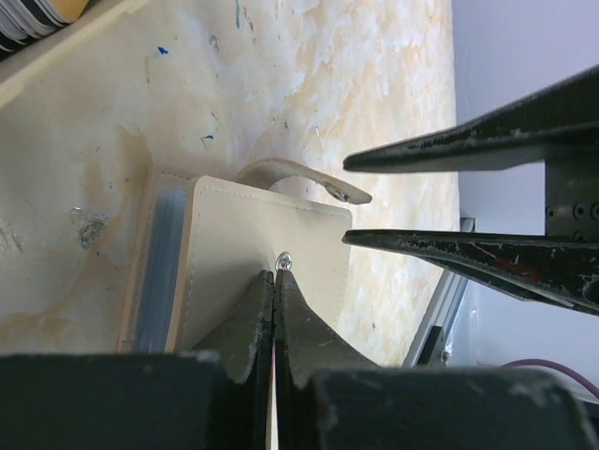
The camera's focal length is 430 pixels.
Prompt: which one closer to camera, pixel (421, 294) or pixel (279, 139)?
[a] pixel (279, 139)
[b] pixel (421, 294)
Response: a

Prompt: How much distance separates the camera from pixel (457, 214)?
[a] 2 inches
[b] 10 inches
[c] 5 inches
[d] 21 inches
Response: d

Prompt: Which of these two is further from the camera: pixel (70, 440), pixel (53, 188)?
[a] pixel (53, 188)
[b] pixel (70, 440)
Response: a

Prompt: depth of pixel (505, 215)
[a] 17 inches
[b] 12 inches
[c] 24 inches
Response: c

